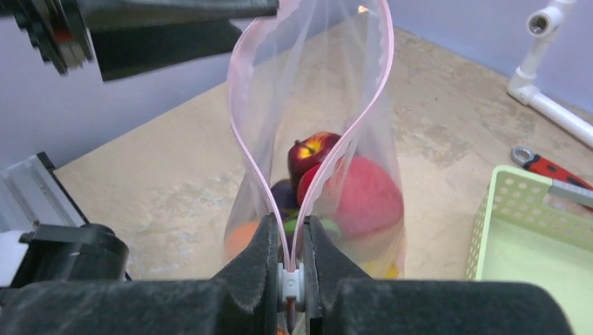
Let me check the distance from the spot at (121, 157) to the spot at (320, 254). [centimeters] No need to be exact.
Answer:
53
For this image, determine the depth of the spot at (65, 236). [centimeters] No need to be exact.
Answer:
30
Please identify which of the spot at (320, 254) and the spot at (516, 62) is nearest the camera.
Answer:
spot at (320, 254)
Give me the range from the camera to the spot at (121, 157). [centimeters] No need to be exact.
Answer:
55
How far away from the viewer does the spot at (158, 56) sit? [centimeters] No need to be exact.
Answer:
19
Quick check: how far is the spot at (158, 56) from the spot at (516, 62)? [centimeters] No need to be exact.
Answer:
73
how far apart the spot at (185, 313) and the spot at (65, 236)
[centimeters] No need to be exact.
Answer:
32
